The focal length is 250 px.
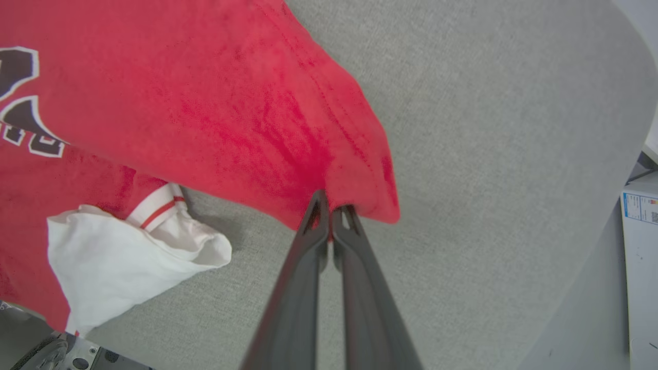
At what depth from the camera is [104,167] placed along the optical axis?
6.40 inches

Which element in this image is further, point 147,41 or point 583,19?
point 583,19

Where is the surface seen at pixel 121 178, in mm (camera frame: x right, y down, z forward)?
(-138, -3, 164)

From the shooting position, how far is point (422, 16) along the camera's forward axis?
0.182m

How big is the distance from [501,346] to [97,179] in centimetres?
36.7

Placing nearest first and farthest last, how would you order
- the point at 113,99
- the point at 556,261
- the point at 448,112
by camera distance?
the point at 113,99
the point at 448,112
the point at 556,261

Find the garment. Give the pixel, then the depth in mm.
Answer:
[205,102], 164 mm

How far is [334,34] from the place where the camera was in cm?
17.3

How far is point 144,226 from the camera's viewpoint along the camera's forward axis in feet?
0.523

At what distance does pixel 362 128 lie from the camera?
16.8 centimetres

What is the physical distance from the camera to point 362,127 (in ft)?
0.551

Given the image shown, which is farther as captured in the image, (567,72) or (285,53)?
(567,72)

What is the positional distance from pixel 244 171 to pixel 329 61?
9.4 cm

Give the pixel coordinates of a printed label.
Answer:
(640, 208)

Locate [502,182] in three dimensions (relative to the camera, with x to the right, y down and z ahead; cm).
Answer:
(14.8, 0.0, 20.8)

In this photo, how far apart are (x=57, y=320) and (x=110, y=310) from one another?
42 mm

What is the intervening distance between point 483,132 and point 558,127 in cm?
7.6

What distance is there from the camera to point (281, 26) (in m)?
0.163

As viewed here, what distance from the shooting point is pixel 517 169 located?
208 millimetres
